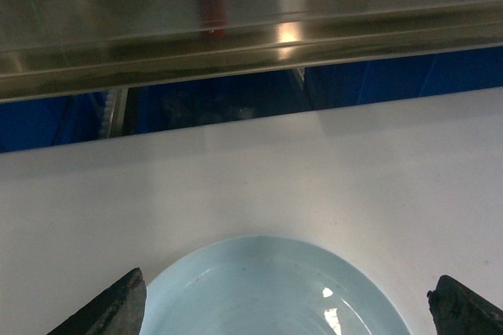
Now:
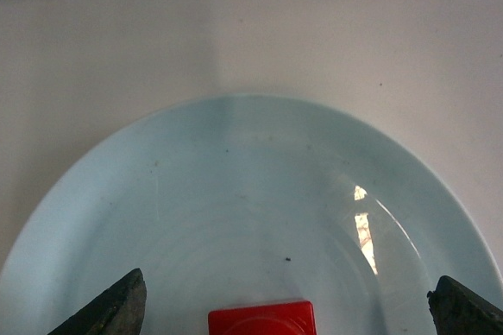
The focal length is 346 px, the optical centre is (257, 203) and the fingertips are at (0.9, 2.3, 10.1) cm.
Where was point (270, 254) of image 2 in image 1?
out of view
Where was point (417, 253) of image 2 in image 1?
[369, 331]
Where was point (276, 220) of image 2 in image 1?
[279, 313]
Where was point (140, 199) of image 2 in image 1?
[187, 303]
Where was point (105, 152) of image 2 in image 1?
[167, 274]
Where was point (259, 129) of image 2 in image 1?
[263, 255]
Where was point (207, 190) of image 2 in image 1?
[232, 296]
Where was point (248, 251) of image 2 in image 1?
out of view
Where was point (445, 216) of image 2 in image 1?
[382, 306]
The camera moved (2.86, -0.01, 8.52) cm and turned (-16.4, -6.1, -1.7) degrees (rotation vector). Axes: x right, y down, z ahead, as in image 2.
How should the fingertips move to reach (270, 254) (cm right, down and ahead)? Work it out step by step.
Same point in image 1: out of view, so can't triangulate
Estimated depth ≈ 13.8 cm
Right of the camera = (x − centre x) × depth / focal length = (270 − 257) × 13.8 / 346 = 0.5 cm
Down from the camera = (y − centre y) × depth / focal length = (254 − 203) × 13.8 / 346 = 2.0 cm
From the fingertips = (right, down, depth) − fingertips = (0.5, 2.0, 13.8) − (0.9, 2.3, 10.1) = (-0.4, -0.3, 3.7) cm
Is that point where the fingertips would close? no
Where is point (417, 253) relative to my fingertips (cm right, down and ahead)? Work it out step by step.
Same point in image 1: (369, 331)
Lens distortion: small, but the parallax is too slight for a reliable depth
Estimated depth ≈ 13.1 cm
Right of the camera = (x − centre x) × depth / focal length = (417 − 257) × 13.1 / 346 = 6.1 cm
Down from the camera = (y − centre y) × depth / focal length = (253 − 203) × 13.1 / 346 = 1.9 cm
From the fingertips = (right, down, depth) − fingertips = (6.1, 1.9, 13.1) − (0.9, 2.3, 10.1) = (5.2, -0.4, 3.0) cm
Is that point where the fingertips would close? no
